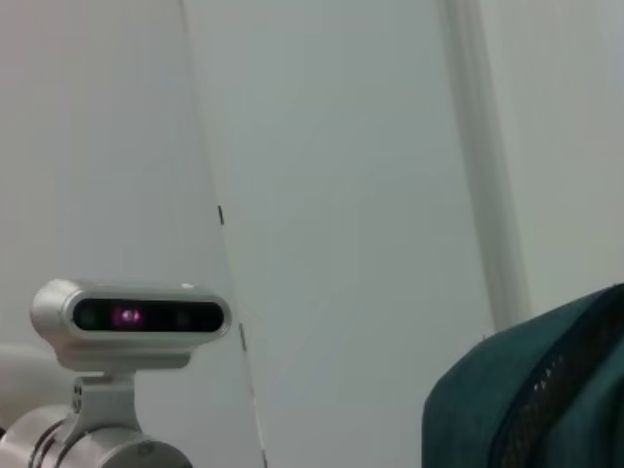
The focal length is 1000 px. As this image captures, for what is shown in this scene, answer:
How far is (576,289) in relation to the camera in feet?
3.874

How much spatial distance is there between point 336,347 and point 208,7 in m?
0.526

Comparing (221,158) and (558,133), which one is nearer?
(558,133)

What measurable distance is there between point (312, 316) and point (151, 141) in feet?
1.132

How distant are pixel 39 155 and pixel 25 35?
0.168 metres

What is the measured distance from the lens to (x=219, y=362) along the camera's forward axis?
1.505 m

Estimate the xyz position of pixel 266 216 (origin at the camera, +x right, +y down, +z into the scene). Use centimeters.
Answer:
(-6.6, -2.5, 147.8)

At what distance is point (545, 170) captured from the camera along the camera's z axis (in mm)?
1229

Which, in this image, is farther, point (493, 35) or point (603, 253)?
point (493, 35)

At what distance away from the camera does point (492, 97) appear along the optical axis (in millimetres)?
1384

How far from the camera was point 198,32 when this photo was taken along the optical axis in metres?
1.484

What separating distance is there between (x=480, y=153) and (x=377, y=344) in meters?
0.317

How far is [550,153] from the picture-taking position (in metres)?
1.205

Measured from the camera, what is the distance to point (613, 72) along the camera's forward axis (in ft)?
3.295

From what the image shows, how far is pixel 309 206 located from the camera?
1469 millimetres

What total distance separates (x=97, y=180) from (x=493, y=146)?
1.877 feet

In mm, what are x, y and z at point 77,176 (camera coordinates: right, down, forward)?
(-336, -81, 1485)

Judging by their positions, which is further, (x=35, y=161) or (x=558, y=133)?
(x=35, y=161)

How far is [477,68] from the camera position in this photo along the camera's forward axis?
55.72 inches

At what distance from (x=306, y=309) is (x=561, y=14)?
1.908 ft

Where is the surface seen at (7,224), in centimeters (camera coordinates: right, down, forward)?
(-43.2, -1.2, 147.9)
